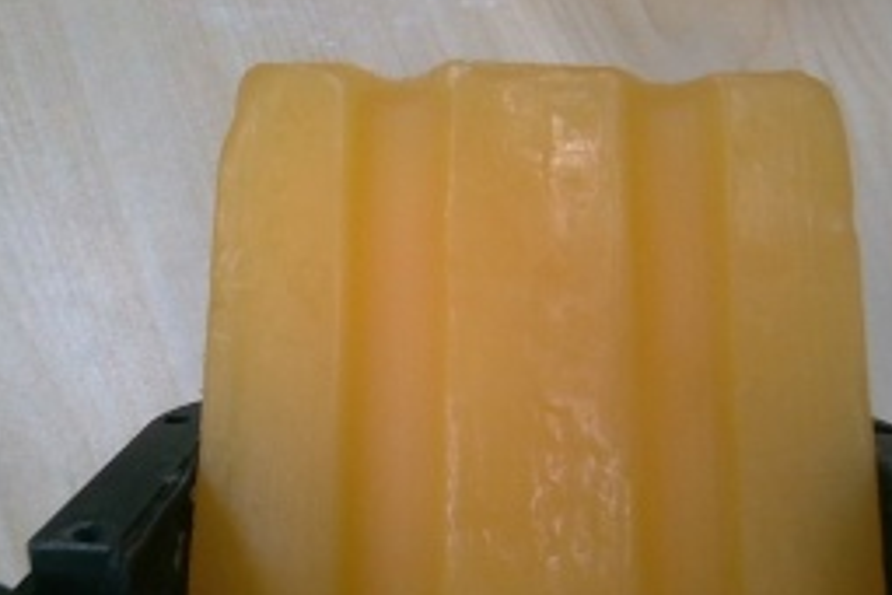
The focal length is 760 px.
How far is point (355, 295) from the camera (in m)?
0.079
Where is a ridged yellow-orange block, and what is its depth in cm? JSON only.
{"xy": [540, 586], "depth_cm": 7.2}
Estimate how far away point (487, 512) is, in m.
0.073
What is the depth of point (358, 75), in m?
0.083
